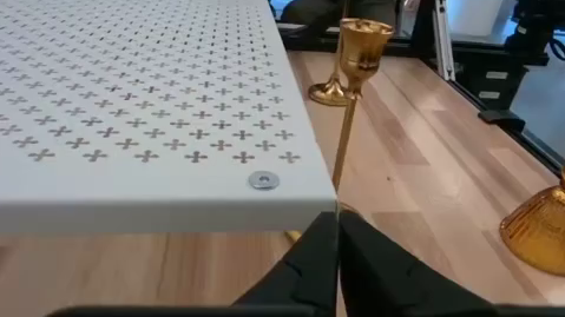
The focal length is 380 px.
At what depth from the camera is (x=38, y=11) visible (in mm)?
278

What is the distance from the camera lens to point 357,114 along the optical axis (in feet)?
1.669

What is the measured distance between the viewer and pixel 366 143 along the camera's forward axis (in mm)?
448

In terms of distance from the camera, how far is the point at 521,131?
20.44 inches

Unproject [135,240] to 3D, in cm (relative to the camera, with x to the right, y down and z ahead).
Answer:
(-11.1, 6.2, 29.2)

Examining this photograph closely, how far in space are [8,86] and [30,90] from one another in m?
0.011

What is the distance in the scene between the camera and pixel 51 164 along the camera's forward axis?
13.1cm

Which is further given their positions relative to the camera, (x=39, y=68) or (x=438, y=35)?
(x=438, y=35)

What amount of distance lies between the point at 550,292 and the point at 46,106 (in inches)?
13.89

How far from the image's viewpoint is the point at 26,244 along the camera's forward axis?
282 millimetres

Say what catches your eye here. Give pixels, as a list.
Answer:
- tall candle stick holder (342, 151)

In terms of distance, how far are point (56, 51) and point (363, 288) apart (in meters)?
0.218

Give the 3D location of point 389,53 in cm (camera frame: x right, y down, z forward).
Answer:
(21.5, -20.9, 75.3)

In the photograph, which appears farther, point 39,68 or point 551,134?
point 551,134

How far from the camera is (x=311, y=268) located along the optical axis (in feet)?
0.232

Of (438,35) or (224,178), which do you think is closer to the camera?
(224,178)

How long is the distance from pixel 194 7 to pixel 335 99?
260 mm

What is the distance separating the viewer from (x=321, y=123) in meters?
0.478
